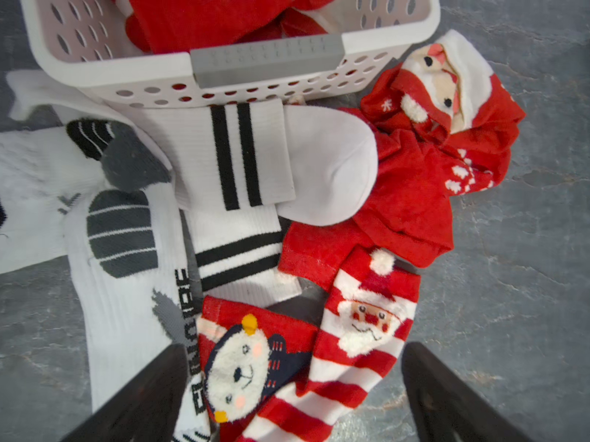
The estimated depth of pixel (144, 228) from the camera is 16.9 centimetres.
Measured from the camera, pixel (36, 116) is 17.6 centimetres away.
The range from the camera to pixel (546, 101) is 26.3 centimetres.
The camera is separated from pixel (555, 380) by 24.9 centimetres.
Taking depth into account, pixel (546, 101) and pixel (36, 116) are 46.0 centimetres apart.
